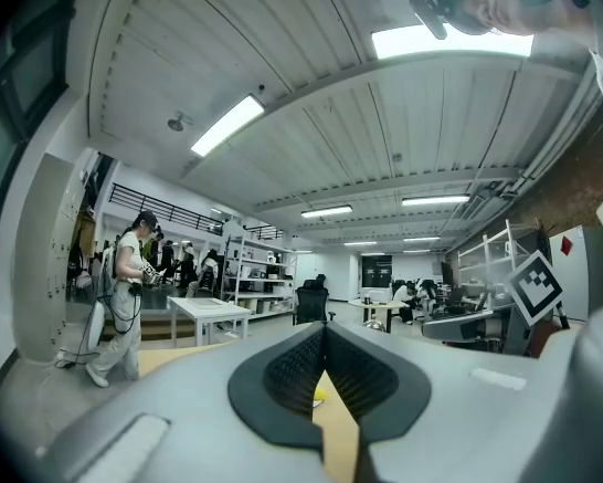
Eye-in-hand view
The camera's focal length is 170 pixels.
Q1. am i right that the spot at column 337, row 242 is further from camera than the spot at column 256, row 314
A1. Yep.

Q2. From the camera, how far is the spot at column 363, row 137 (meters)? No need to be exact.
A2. Looks like 1.8 metres.

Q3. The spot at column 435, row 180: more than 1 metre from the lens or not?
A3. Yep.

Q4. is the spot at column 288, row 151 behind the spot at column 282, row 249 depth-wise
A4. Nope.

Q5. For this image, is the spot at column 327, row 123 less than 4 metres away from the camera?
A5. Yep.

